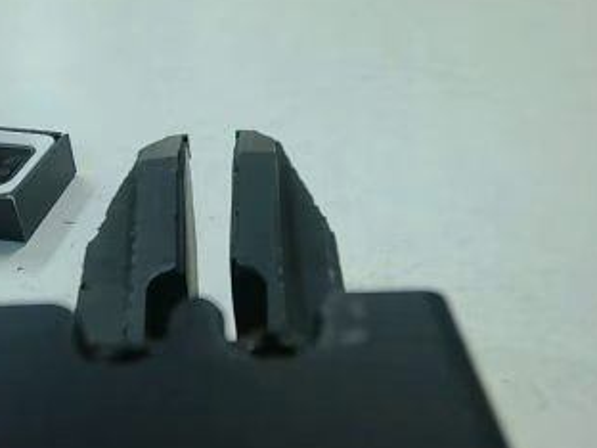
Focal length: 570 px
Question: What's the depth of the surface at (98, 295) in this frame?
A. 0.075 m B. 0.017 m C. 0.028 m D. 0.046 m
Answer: A. 0.075 m

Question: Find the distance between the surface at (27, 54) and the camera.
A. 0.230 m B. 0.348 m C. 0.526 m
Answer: B. 0.348 m

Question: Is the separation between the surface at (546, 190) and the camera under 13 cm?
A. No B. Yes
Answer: A. No

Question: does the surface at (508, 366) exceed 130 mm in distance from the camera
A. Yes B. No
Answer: A. Yes

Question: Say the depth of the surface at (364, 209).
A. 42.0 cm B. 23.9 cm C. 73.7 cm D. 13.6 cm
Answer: B. 23.9 cm

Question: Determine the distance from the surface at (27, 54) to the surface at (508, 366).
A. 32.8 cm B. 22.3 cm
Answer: A. 32.8 cm

